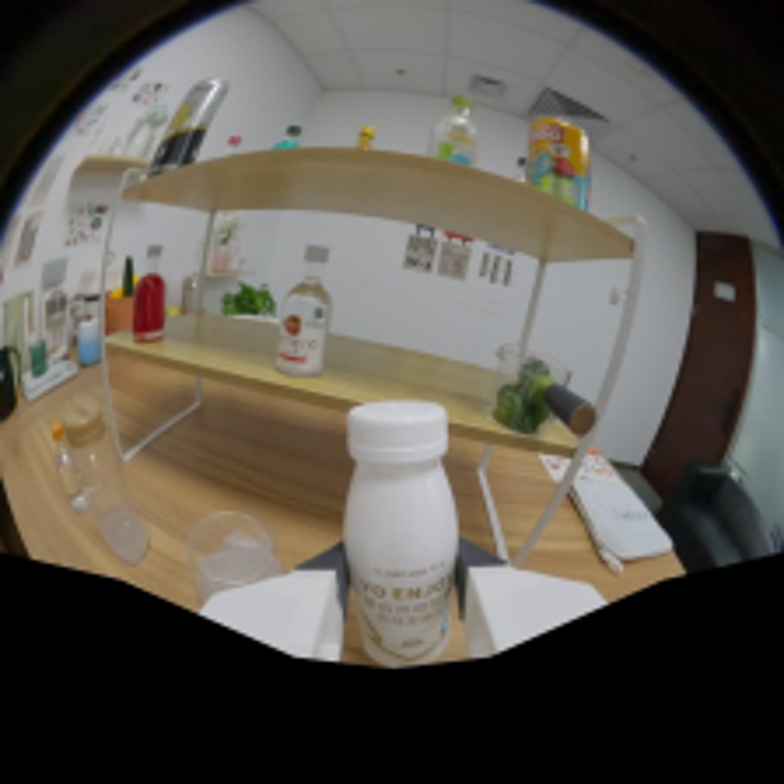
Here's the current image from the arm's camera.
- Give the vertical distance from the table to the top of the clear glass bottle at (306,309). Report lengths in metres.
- Its top is 0.249 meters up.
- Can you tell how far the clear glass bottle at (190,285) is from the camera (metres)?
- The camera is 0.590 meters from the clear glass bottle at (190,285).
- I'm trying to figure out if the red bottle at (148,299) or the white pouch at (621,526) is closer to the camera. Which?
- The red bottle is nearer.
